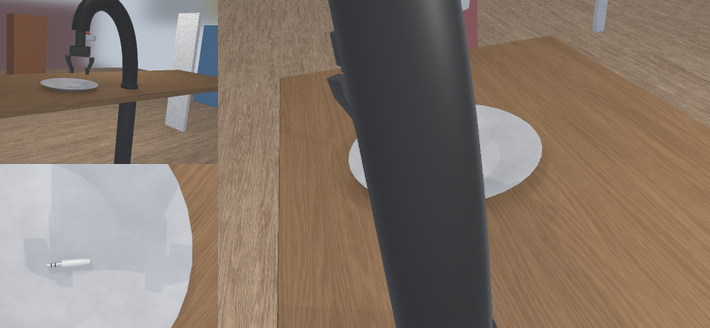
The plug seen at (70, 263) appears at a camera distance of 0.22 m.
From the viewpoint of this photo, pixel (23, 177) is 0.21 m away.
The scene depth at the plate seen at (53, 209) is 0.22 m.
Looking through the camera, pixel (102, 182) is about 0.21 m away.
The camera is separated from pixel (91, 265) by 0.23 m.
From the lens, pixel (126, 287) is about 0.23 m away.
